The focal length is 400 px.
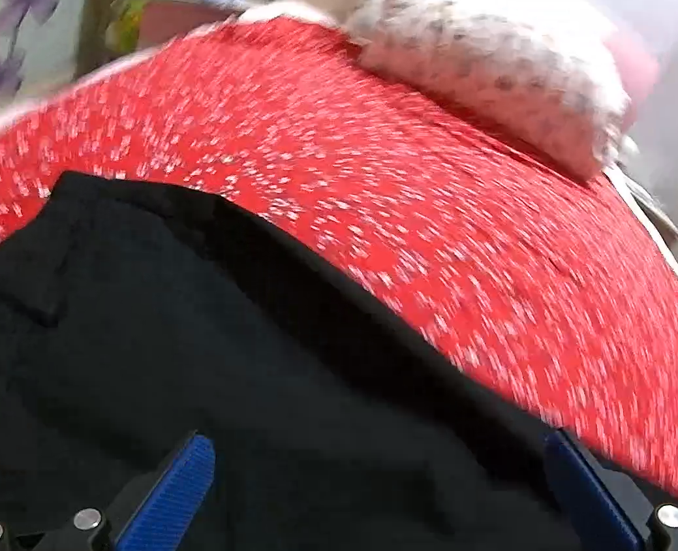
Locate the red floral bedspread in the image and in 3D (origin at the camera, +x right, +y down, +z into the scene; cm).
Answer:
(447, 209), at (13.7, -8.6, 49.7)

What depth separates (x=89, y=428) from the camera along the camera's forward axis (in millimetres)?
157

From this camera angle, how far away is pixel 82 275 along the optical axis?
0.715ft

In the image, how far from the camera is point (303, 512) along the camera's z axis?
166mm

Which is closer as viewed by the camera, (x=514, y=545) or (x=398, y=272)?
(x=514, y=545)

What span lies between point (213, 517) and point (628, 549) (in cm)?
16.6

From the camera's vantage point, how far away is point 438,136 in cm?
70.4

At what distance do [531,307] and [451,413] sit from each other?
0.770 feet

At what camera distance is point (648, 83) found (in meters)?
1.21

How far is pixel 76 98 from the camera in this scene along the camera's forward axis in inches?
15.38

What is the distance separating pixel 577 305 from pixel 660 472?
0.24 meters

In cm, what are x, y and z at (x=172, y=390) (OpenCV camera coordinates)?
(-8.7, 5.6, 18.8)

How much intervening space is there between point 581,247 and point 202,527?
26.28 inches

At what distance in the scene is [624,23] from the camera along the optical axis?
1148 millimetres

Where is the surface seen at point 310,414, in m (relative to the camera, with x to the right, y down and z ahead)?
(-0.016, 0.073, 0.205)

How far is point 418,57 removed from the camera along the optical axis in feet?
2.69

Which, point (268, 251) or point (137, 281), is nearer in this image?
point (137, 281)
